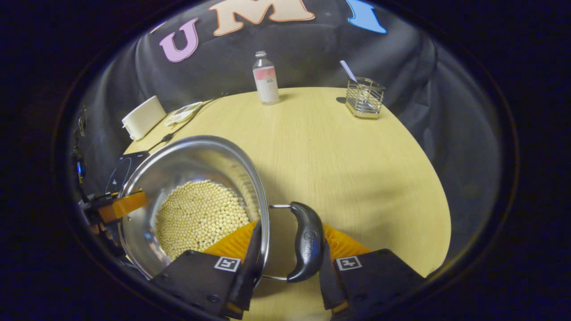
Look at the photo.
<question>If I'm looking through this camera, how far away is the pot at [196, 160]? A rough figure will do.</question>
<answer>19 cm</answer>
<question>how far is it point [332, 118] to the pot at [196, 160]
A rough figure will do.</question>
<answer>30 cm</answer>
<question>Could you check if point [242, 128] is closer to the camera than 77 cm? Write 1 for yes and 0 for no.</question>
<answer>1</answer>
